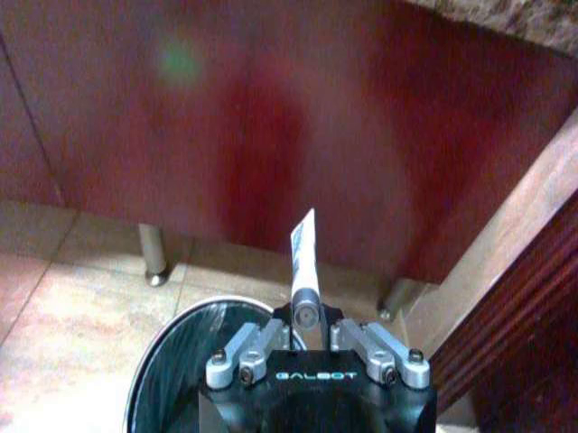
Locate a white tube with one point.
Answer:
[303, 258]

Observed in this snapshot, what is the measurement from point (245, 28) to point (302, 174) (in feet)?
0.603

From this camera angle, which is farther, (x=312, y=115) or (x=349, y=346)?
(x=312, y=115)

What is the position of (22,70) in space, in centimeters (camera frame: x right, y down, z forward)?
(-35.6, -15.0, 38.9)

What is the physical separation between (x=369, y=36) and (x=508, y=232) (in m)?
0.333

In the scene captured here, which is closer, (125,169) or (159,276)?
(125,169)

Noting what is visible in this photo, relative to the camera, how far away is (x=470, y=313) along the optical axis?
527mm

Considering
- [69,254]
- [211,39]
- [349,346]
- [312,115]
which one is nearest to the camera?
[349,346]

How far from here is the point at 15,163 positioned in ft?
1.550

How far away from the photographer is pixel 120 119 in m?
0.428

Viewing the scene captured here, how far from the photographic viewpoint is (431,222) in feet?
1.719

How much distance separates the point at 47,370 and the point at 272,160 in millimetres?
559

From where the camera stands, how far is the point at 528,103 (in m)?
0.400

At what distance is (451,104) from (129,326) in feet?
2.320

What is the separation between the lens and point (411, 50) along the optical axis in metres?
0.365

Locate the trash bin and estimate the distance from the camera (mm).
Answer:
(194,356), 454 mm

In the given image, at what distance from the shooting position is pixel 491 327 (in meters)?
0.491

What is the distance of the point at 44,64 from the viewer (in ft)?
1.257

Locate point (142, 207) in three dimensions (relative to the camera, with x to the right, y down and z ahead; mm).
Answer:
(-266, -19, 524)
